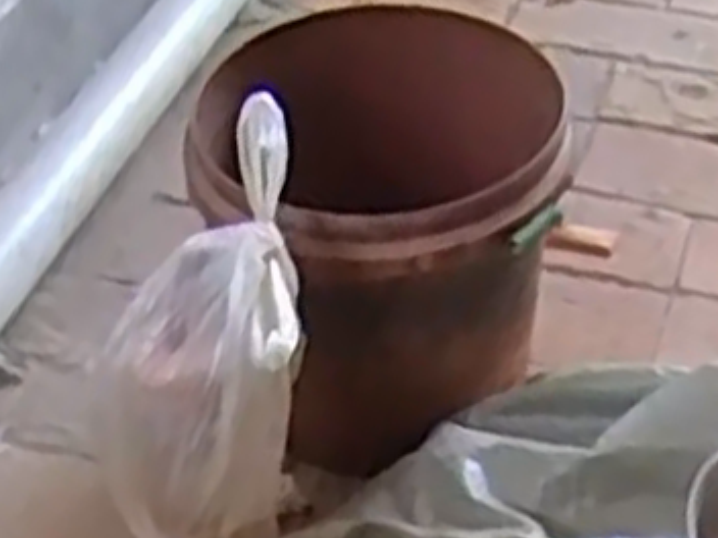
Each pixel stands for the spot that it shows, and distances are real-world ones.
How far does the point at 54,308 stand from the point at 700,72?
67.5 cm

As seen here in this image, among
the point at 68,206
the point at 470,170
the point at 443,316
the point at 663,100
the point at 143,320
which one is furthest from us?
the point at 663,100

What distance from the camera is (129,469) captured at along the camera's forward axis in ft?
2.96

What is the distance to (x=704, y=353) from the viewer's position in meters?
1.17

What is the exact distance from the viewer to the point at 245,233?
82.3 centimetres

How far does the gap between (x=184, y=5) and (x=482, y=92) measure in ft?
1.54

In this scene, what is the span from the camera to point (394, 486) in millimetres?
945

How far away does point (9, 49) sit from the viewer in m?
1.16

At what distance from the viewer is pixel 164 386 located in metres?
0.83

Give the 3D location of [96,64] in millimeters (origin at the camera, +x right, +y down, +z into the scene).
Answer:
(-237, -185, 1294)

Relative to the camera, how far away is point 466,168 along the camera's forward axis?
106.6 centimetres

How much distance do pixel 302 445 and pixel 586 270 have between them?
0.32 meters

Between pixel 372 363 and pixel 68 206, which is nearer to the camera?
pixel 372 363

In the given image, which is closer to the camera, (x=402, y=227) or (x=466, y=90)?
(x=402, y=227)

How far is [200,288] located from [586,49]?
2.359 ft

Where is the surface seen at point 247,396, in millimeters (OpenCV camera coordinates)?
(-65, 75, 841)

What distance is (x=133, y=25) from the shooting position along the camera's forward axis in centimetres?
137.3

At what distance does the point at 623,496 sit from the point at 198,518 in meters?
0.26

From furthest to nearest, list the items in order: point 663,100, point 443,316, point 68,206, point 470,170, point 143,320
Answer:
point 663,100, point 68,206, point 470,170, point 443,316, point 143,320

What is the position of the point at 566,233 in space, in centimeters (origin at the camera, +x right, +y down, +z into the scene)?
(17.6, -3.0, 122.9)

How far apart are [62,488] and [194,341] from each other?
0.27 meters

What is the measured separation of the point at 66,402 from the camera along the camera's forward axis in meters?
1.10

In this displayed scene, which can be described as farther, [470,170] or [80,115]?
[80,115]
